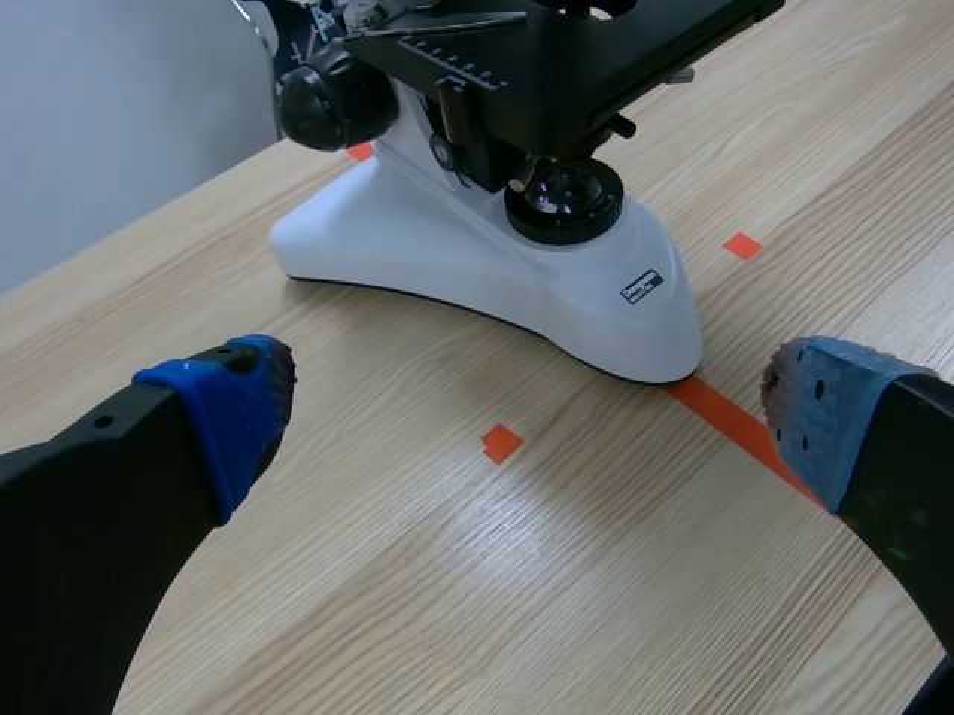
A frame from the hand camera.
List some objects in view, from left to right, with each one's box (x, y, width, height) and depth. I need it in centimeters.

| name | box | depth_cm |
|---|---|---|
| orange tape piece | [481, 423, 42, 42] | 32.7 |
| orange tape piece | [669, 377, 152, 129] | 32.4 |
| orange tape piece | [724, 232, 39, 29] | 39.0 |

